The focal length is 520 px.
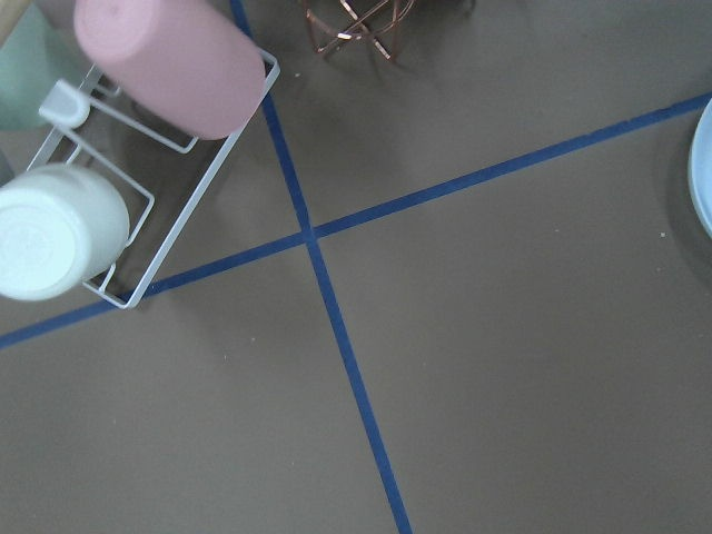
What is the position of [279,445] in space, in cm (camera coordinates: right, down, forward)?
(-6.0, 13.6, 40.2)

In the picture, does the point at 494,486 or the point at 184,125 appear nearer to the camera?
the point at 184,125

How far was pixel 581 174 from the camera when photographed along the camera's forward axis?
406 millimetres

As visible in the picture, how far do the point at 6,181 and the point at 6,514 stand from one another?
10.44 inches

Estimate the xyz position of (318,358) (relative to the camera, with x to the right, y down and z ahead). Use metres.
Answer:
(-0.030, 0.069, 0.405)

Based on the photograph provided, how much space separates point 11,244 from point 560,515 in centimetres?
40.4

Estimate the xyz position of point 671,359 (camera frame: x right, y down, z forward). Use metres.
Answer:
(0.240, 0.069, 0.394)

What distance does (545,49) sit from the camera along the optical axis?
1.355ft

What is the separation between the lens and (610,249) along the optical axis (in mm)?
401

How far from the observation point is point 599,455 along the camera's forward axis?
15.44 inches

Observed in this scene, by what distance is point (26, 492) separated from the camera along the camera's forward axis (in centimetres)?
40.8

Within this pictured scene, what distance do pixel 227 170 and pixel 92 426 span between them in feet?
0.753

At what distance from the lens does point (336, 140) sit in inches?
16.36

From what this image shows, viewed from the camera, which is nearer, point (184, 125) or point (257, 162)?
point (184, 125)

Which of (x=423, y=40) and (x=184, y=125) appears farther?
(x=423, y=40)

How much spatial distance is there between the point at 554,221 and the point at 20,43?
1.246ft

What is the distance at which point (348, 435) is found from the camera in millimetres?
401

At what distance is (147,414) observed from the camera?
408 millimetres

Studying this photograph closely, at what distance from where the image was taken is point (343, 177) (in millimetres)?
414

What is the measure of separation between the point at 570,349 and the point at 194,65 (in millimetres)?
329

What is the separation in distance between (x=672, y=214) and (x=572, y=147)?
9.2 centimetres
